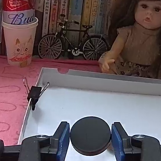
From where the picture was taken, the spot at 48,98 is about 34.9 centimeters away.
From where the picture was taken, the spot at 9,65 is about 45.1 centimeters away.
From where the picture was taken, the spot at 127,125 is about 31.1 centimeters away.
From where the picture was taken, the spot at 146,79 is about 39.3 centimeters away.
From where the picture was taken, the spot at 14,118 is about 29.5 centimeters away.
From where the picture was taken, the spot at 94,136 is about 15.9 centimeters away.
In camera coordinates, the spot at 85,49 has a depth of 51.7 centimeters.
